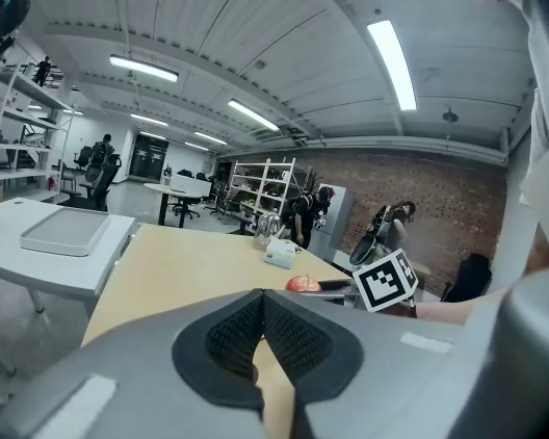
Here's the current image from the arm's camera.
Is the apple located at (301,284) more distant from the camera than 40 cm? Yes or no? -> No
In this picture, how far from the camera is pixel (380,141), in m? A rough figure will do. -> 2.34 m
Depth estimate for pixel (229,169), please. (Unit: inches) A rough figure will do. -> 190 in
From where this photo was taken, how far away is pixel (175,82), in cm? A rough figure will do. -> 218 cm
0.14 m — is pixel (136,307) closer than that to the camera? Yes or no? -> No
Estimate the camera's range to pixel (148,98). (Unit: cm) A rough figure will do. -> 251 cm
